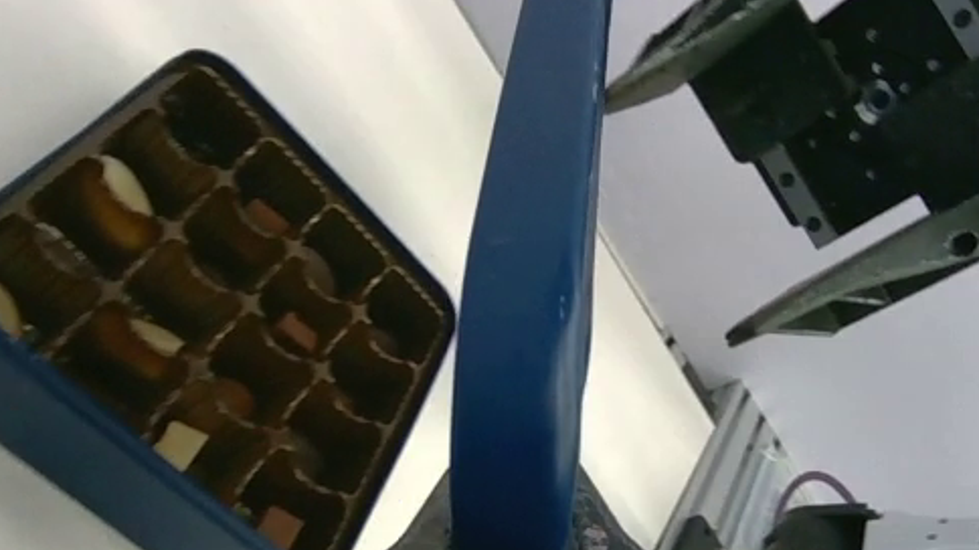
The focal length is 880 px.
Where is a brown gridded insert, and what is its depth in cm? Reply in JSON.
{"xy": [217, 300], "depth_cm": 36.9}
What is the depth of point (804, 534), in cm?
54.2
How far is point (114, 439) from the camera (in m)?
0.297
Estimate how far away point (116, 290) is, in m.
0.326
